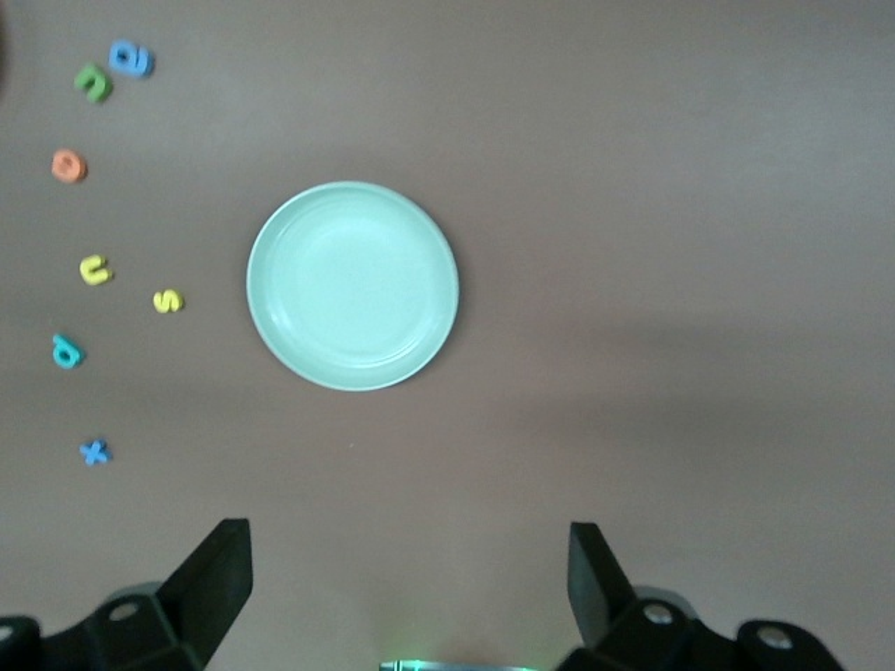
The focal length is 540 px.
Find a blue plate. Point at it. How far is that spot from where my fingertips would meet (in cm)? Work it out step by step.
Where the fingertips would meet: at (415, 534), depth: about 16.4 cm
Blue plate: at (353, 283), depth: about 53.0 cm
Ahead = object depth - fingertip depth = 53.0 - 16.4 = 36.6 cm
Right of the fingertips: about -8.5 cm
Down from the fingertips: about -11.3 cm
Total distance = sqrt(ahead^2 + right^2 + down^2) = sqrt(36.6^2 + (-8.5)^2 + (-11.3)^2) = 39.2 cm
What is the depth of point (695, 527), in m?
0.595
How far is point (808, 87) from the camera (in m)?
0.480
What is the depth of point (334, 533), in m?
0.608
